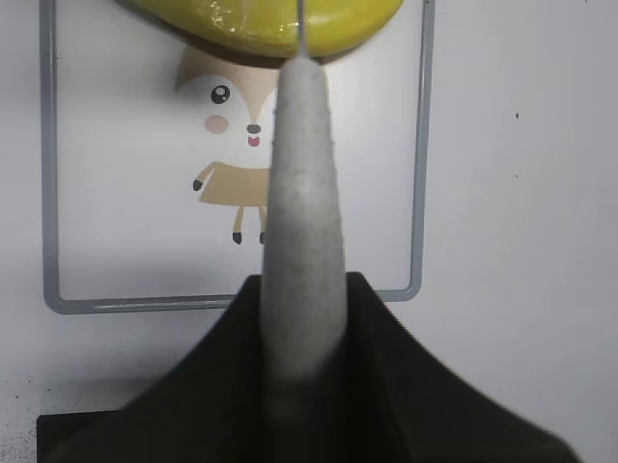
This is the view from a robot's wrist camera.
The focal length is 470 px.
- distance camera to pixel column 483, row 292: 0.322 meters
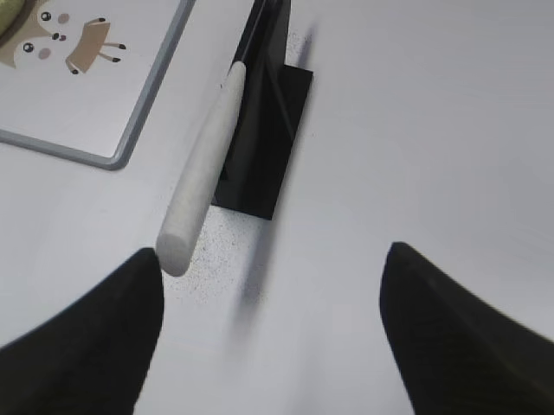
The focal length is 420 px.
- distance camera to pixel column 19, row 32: 0.412 meters
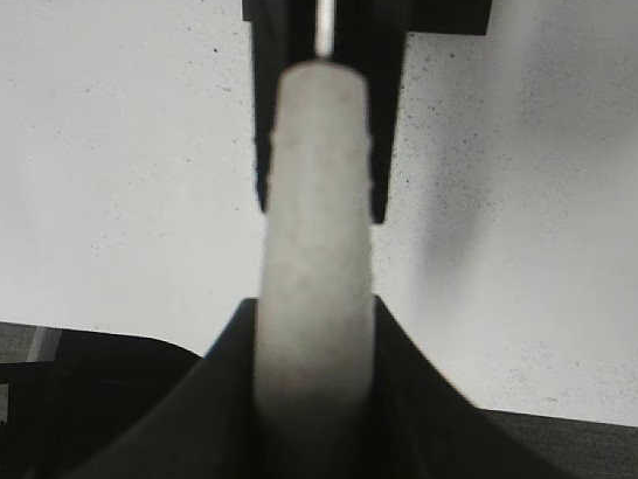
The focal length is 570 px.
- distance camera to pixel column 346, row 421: 0.091 meters
